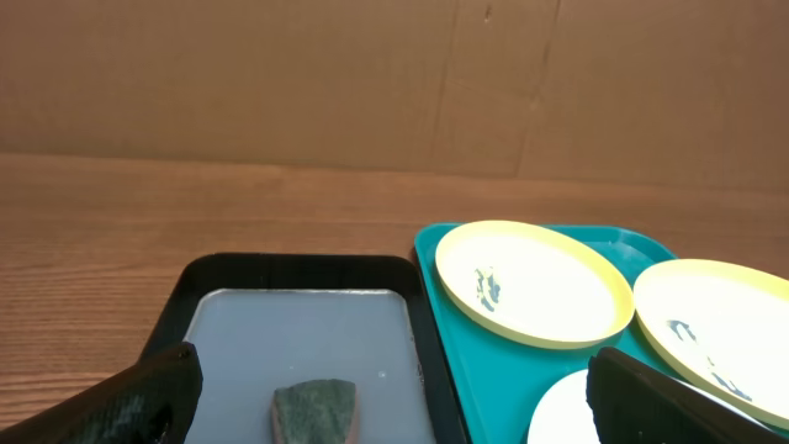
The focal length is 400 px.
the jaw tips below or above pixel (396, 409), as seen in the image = above
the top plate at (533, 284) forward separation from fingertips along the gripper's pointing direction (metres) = 0.26
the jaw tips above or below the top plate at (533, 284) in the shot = below
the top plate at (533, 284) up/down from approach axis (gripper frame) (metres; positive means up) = -0.16
